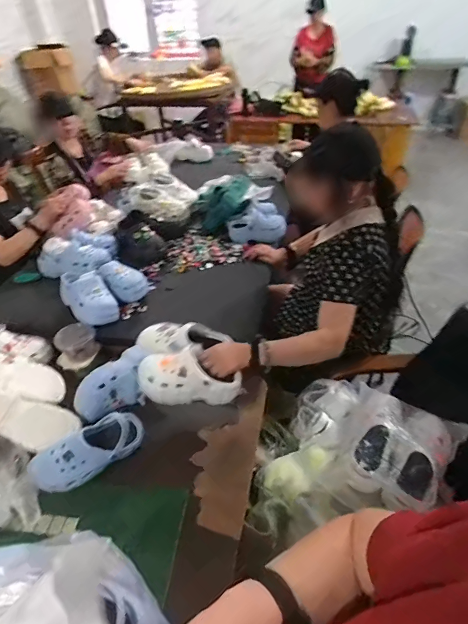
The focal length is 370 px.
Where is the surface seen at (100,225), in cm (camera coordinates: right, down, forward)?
(-62.1, -40.4, 174.2)

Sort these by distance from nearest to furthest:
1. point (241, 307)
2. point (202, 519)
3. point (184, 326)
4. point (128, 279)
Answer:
point (202, 519) < point (184, 326) < point (128, 279) < point (241, 307)

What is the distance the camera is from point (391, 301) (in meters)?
1.230

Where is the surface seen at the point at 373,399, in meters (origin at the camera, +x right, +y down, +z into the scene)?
(0.402, 0.253, 1.080)

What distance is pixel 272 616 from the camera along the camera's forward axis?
32.4 centimetres

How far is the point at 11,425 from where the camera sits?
960 millimetres

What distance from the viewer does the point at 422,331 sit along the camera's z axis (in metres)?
1.396

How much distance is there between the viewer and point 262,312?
1633 millimetres

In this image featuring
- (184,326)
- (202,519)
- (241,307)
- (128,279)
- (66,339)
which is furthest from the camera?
(241,307)

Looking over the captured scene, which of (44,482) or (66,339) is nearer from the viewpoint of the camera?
(44,482)

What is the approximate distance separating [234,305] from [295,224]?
135.0 cm

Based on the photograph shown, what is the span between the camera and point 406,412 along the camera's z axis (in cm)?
101.8

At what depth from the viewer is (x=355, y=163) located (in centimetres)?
105.4

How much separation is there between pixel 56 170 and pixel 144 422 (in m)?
1.987

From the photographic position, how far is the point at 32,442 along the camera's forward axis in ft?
3.165

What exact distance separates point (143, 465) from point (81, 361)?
378mm

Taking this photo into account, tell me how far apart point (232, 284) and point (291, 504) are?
0.891m

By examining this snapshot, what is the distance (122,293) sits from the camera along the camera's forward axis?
4.268 ft

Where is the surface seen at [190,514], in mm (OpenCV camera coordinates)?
(-99, 460, 852)

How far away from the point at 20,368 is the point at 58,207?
77.7 cm

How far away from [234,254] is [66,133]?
5.616 feet

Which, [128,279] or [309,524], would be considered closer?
[309,524]

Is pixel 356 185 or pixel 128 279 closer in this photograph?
pixel 356 185
